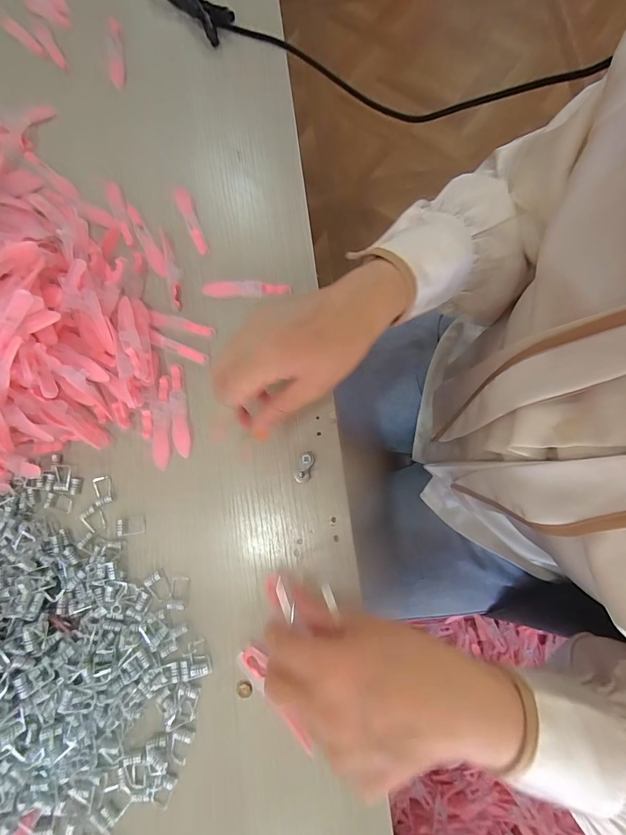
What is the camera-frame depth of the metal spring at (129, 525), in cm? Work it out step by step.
Opposite edges: (116, 526), (146, 526)
True span across the line of sight: about 2.4 cm
Apparent span = 146 - 116 = 30 px
Focal length: about 380 px
Distance = focal length * true span / apparent span = 380 * 2.4 / 30 = 30.4 cm
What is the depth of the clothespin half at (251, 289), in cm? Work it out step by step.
Opposite edges: (202, 290), (290, 288)
True span across the line of sight: about 7.7 cm
Apparent span = sqrt((290 - 202)^2 + (290 - 288)^2) = 88 px
Distance = focal length * true span / apparent span = 380 * 7.7 / 88 = 33.2 cm
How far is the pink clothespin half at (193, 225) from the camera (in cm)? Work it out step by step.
Opposite edges: (177, 187), (207, 252)
True span across the line of sight: about 6.7 cm
Apparent span = sqrt((207 - 177)^2 + (252 - 187)^2) = 72 px
Distance = focal length * true span / apparent span = 380 * 6.7 / 72 = 35.4 cm
